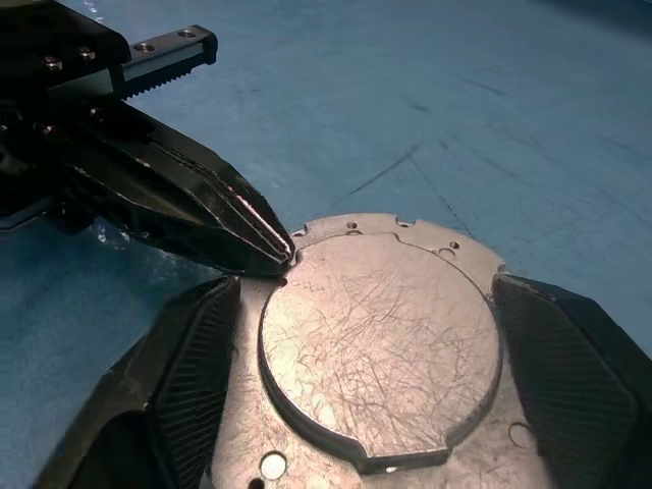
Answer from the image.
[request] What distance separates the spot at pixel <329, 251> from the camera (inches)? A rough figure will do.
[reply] 4 in, roughly.
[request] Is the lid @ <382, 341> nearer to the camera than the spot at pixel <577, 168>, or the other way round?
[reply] It looks like the lid @ <382, 341> is nearer.
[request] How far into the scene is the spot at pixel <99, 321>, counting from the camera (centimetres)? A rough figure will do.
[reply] 14 cm.
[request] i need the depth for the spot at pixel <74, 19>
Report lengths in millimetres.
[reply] I'd estimate 112 mm.
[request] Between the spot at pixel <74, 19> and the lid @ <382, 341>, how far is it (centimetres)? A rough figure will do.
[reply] 12 cm
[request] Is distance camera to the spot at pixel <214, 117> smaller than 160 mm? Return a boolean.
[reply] false
